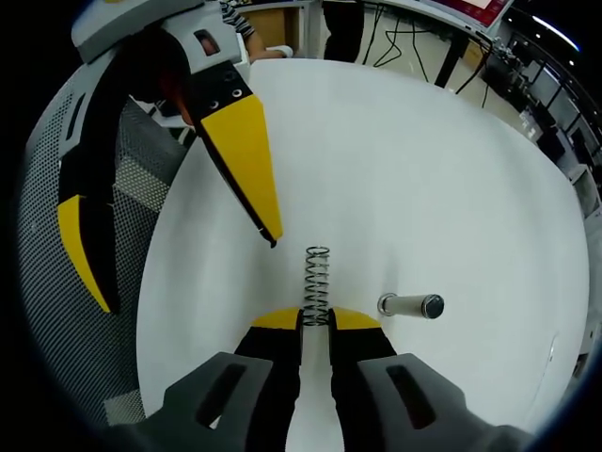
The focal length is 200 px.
- depth of the spring located at (316, 258)
A rough figure will do. Say it as you would aloud.
- fourteen centimetres
